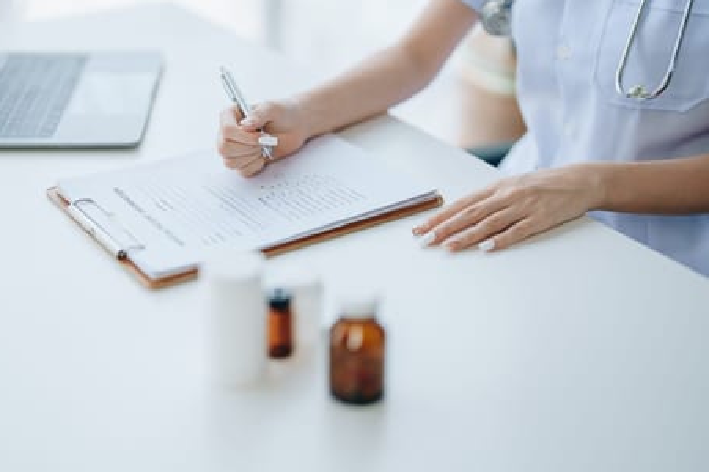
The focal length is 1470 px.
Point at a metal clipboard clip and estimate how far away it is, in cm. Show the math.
Pixel: (102, 227)
Endpoints: (69, 203), (140, 249)
Span in pixels = sqrt((140 - 69)**2 + (249 - 203)**2) = 85 px
Actual span ~ 7.7 cm
Depth = focal length * actual span / span in pixels = 1470 * 7.7 / 85 = 133.2 cm
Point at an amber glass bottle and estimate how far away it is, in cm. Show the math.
Pixel: (357, 354)
Endpoints: (357, 403), (359, 301)
Span in pixels = sqrt((359 - 357)**2 + (403 - 301)**2) = 102 px
Actual span ~ 7.8 cm
Depth = focal length * actual span / span in pixels = 1470 * 7.8 / 102 = 112.4 cm
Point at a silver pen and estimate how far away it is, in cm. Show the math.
Pixel: (241, 104)
Endpoints: (220, 68), (272, 159)
Span in pixels = sqrt((272 - 220)**2 + (159 - 68)**2) = 105 px
Actual span ~ 10.4 cm
Depth = focal length * actual span / span in pixels = 1470 * 10.4 / 105 = 145.6 cm
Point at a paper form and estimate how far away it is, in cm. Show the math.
Pixel: (238, 202)
Endpoints: (68, 199), (426, 186)
Span in pixels = sqrt((426 - 68)**2 + (199 - 186)**2) = 358 px
Actual span ~ 33.9 cm
Depth = focal length * actual span / span in pixels = 1470 * 33.9 / 358 = 139.2 cm
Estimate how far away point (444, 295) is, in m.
1.264
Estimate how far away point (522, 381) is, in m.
1.165
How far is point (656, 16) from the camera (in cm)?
147.1
